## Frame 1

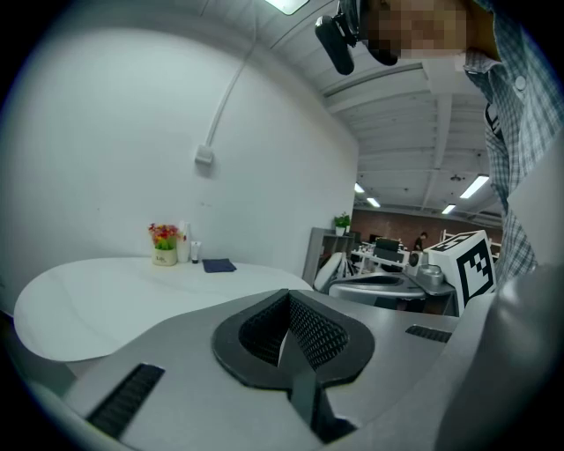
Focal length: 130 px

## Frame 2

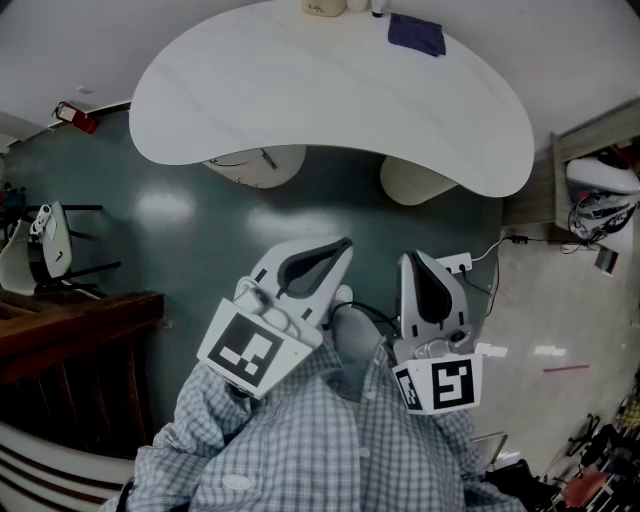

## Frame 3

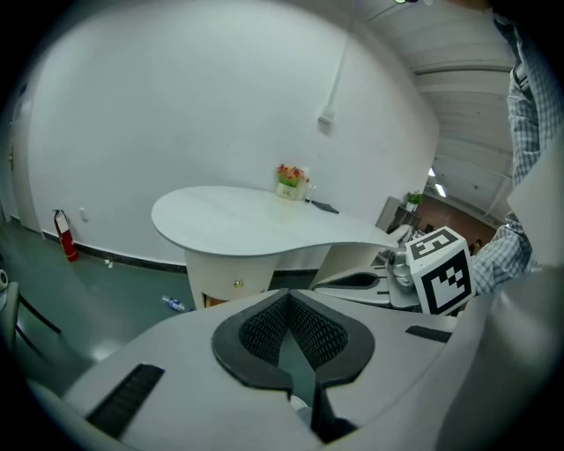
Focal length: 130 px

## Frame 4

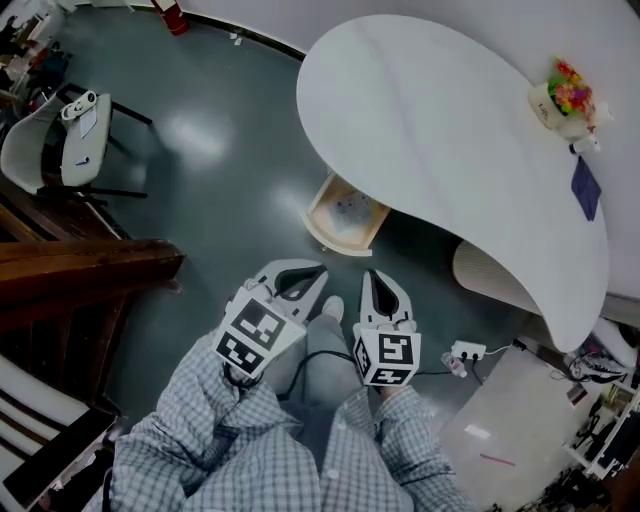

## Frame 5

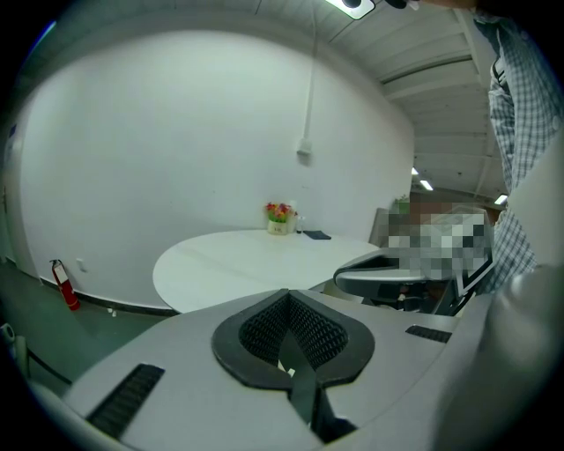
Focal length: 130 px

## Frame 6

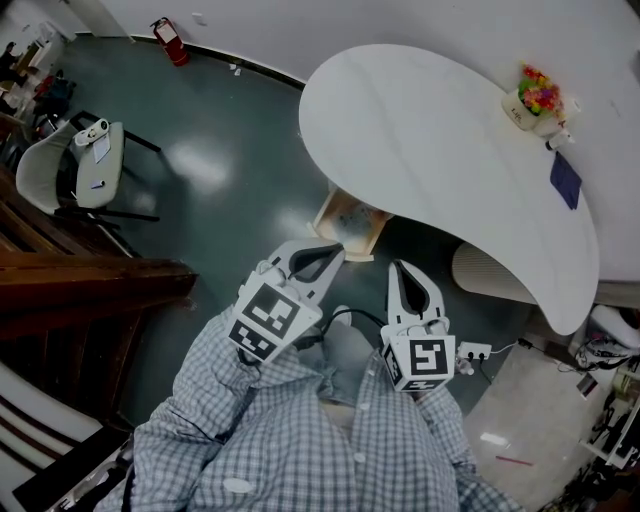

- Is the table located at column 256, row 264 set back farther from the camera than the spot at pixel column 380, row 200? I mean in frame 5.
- no
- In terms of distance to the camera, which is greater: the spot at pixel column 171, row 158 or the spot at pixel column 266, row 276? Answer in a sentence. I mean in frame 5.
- Of the spot at pixel column 171, row 158 and the spot at pixel column 266, row 276, the one farther from the camera is the spot at pixel column 171, row 158.
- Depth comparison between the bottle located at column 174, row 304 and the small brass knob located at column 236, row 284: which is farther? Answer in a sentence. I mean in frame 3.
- Looking at the bottle located at column 174, row 304 and the small brass knob located at column 236, row 284, the one further back is the bottle.
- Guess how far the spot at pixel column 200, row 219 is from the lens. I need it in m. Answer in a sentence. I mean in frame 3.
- The spot at pixel column 200, row 219 lies at roughly 0.30 meters from the camera.
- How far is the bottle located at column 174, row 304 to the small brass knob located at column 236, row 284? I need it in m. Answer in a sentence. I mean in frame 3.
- A straight line from the bottle located at column 174, row 304 to the small brass knob located at column 236, row 284 would be 0.67 meters long.
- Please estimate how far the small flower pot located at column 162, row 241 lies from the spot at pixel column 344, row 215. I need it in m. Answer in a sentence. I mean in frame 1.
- Going straight from the small flower pot located at column 162, row 241 to the spot at pixel column 344, row 215 covers 1.58 meters.
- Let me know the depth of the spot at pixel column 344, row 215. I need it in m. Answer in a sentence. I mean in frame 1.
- The distance from the camera to the spot at pixel column 344, row 215 comes out to 1.46 meters.
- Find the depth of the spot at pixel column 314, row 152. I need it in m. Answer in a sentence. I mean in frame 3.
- The camera is separated from the spot at pixel column 314, row 152 by 0.77 meters.
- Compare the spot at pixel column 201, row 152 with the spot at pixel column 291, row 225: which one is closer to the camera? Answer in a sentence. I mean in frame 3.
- Between the spot at pixel column 201, row 152 and the spot at pixel column 291, row 225, the lens is nearest to the spot at pixel column 291, row 225.
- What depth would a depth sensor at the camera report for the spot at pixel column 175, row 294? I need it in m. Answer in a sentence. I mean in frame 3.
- From the lens, the spot at pixel column 175, row 294 is about 0.70 meters away.
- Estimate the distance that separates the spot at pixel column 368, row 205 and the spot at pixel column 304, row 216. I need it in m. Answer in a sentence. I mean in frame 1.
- Taking depth into account, the spot at pixel column 368, row 205 and the spot at pixel column 304, row 216 are 4.39 meters apart.
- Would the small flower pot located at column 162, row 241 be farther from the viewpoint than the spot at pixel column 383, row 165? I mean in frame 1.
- no
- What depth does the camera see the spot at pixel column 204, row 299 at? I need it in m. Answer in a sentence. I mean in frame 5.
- By my estimate, the spot at pixel column 204, row 299 is 0.26 meters from the camera.
